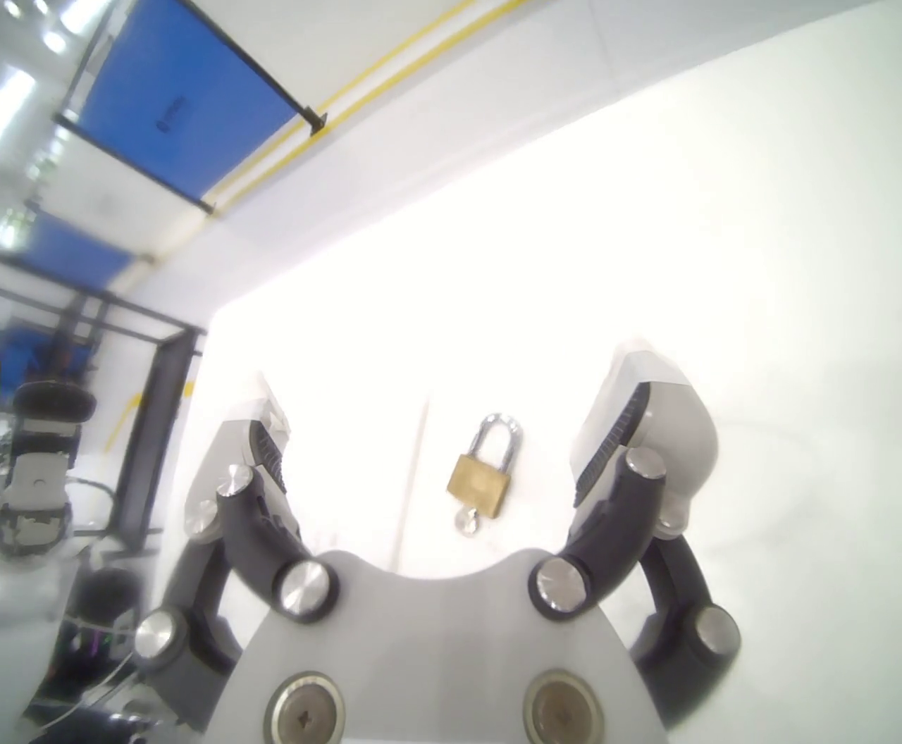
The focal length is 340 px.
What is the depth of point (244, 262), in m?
2.285
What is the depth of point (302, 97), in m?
1.985
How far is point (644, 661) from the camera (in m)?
0.064
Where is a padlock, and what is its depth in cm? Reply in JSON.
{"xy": [477, 484], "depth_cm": 26.5}
